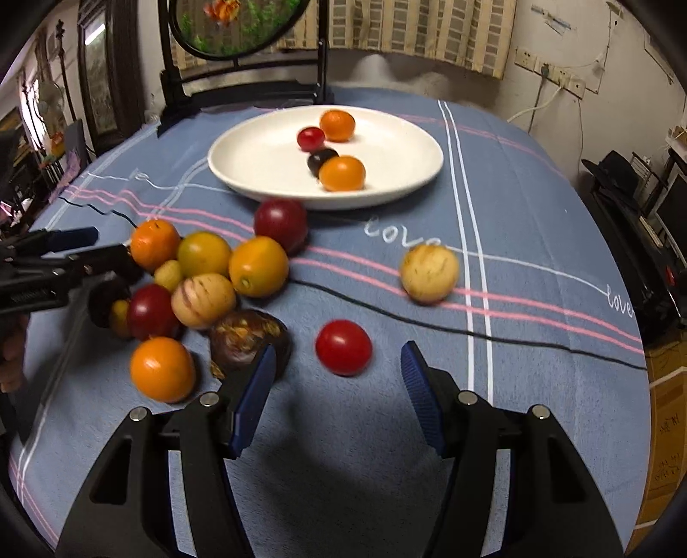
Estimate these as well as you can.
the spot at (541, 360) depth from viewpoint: 133 mm
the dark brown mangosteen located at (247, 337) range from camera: 128 mm
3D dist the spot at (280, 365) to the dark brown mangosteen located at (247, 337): 23 mm
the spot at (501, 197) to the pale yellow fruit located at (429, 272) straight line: 170 mm
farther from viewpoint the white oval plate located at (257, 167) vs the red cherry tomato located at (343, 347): the white oval plate
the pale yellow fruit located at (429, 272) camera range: 150 mm
